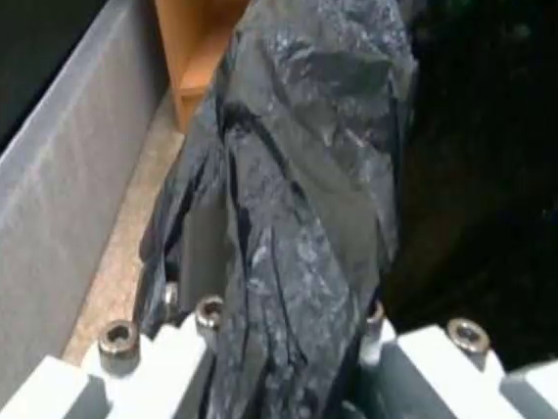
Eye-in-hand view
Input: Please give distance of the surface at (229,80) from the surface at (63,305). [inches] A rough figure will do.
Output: 20 in
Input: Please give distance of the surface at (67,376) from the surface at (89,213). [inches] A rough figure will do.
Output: 23 in
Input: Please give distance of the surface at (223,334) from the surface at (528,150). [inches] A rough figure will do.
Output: 6 in
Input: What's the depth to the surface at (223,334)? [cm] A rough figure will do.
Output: 9 cm
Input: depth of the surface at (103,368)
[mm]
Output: 87 mm
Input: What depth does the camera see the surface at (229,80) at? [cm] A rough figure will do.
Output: 12 cm
